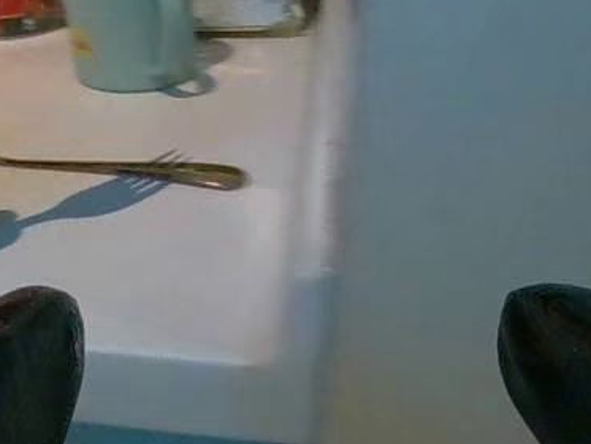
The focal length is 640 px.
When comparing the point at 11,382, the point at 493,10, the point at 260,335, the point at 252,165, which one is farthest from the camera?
the point at 252,165

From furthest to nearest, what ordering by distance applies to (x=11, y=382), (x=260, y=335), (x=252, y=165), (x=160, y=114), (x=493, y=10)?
(x=160, y=114) > (x=252, y=165) > (x=260, y=335) > (x=493, y=10) > (x=11, y=382)

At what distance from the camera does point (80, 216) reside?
10.31 inches

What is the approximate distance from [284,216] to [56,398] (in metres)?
0.177

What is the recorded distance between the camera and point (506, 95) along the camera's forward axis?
0.143 m

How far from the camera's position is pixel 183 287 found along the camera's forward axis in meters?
0.223

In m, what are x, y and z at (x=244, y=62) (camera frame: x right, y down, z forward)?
(-0.035, -0.106, 0.431)

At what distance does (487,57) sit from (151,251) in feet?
0.482

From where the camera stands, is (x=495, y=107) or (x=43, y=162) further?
(x=43, y=162)

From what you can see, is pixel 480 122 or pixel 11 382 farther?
pixel 480 122

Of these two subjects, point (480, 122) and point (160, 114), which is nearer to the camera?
point (480, 122)

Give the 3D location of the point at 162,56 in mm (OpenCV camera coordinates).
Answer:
(-78, -96, 374)

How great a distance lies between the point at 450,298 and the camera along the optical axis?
0.562 feet

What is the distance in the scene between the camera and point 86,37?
0.375m

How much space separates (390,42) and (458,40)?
14 mm

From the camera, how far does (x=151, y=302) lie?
0.707 feet

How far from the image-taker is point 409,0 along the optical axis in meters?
0.135

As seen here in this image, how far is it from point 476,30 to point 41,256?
0.574 feet

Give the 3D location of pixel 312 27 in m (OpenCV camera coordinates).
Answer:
(0.012, -0.146, 0.494)

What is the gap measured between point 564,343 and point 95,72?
354 millimetres

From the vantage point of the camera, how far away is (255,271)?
228 mm

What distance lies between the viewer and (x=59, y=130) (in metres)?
0.337

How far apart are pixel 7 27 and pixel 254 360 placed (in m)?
0.397
